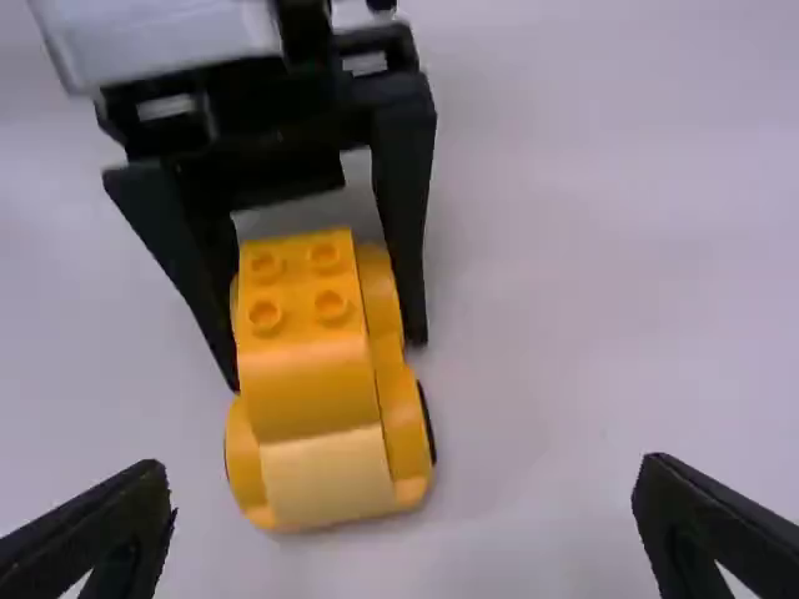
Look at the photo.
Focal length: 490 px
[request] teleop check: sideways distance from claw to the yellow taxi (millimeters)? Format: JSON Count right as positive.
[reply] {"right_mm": -24}
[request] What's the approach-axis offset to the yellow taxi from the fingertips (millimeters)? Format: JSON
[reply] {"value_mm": 31}
